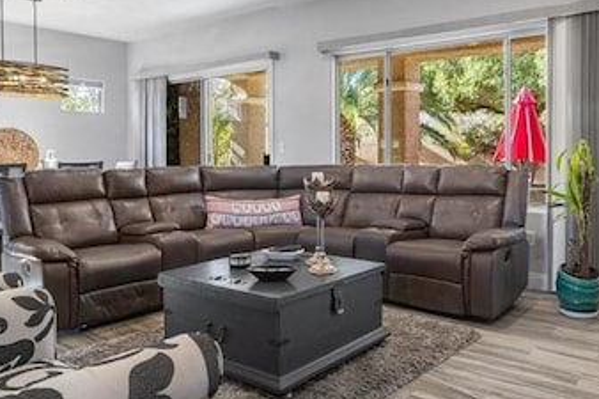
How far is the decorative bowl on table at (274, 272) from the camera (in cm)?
274.4
